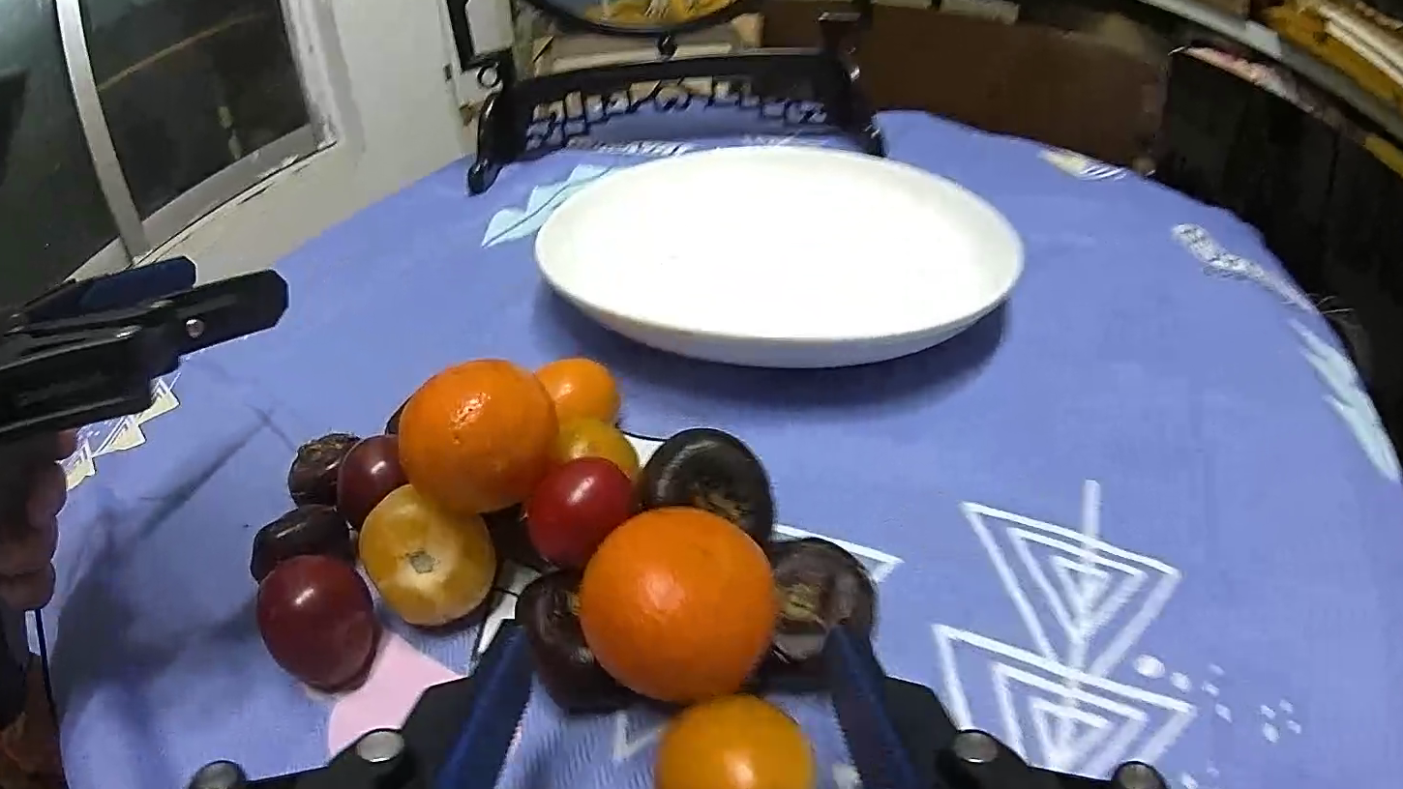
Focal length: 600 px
Question: Which side of the dark red fruit @ (319,629) needs a block so the large orange @ (679,603) can't slide sideways into it, right or left, from the camera's view?
A: right
B: left
Answer: A

Question: To tow the dark red fruit @ (319,629) further from the centre of the photo, which side of it should the rope be tied to, right or left?
A: right
B: left
Answer: B

